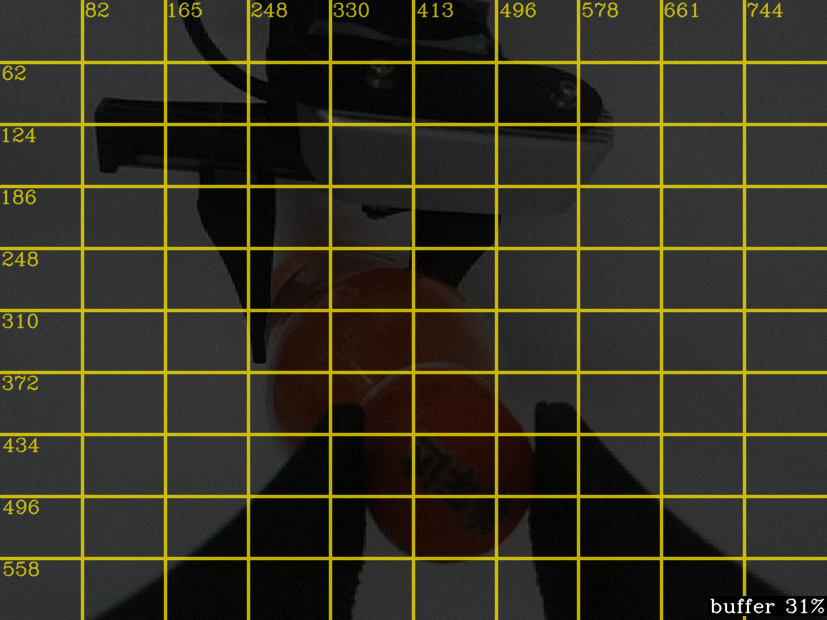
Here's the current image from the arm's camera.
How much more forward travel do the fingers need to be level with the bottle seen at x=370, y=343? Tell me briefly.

0.029 m.

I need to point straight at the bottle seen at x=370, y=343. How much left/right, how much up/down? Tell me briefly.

Move 0.016 m to the left and 0.009 m up.

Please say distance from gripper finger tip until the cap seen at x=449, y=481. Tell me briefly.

Approximately 0.009 m.

